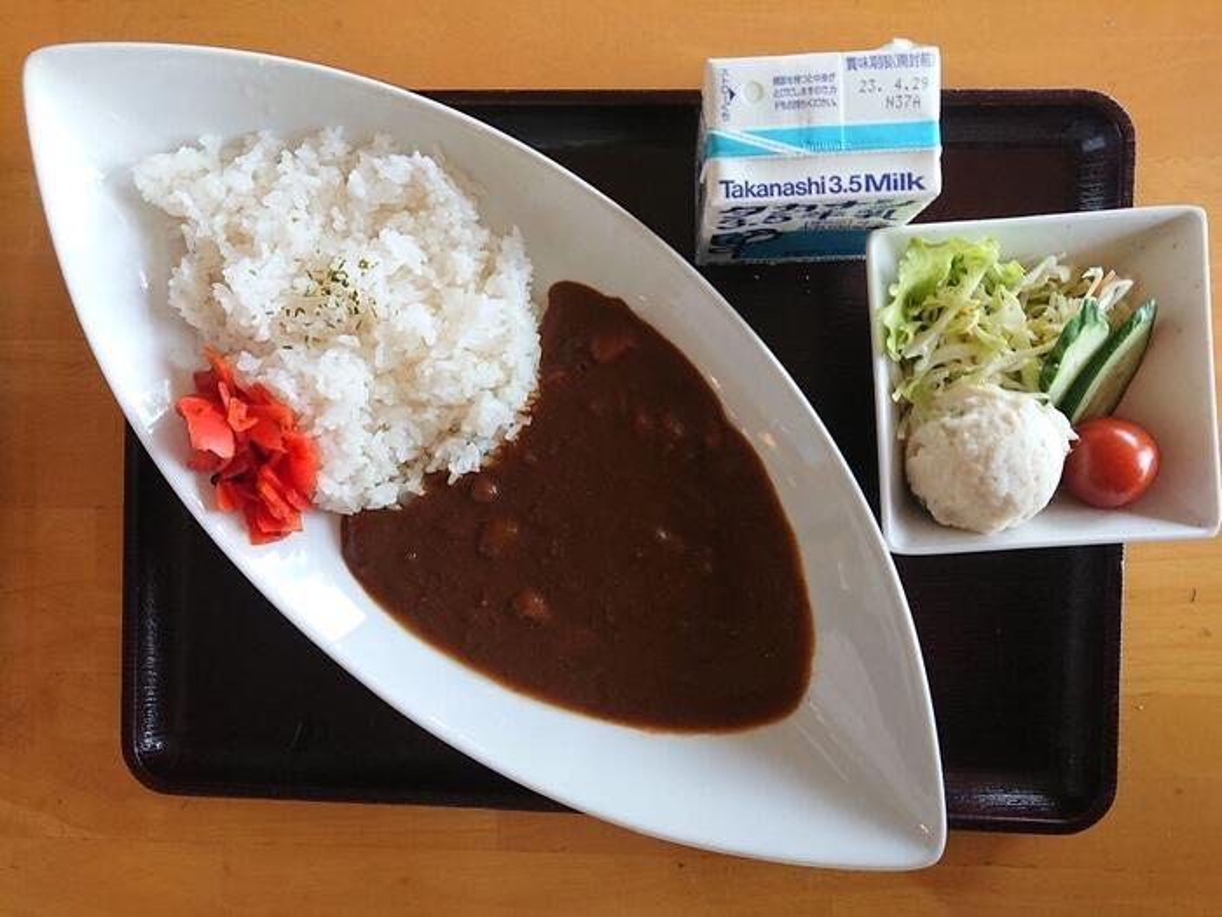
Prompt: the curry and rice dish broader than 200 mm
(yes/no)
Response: no

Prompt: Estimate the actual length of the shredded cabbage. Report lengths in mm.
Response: 93

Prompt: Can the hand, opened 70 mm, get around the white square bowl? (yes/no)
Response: no

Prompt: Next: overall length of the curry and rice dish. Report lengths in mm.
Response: 322

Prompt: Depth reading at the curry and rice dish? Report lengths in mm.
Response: 549

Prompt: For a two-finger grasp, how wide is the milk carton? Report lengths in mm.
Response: 75

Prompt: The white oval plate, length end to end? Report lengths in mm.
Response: 447

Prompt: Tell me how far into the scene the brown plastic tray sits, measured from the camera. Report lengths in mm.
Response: 563

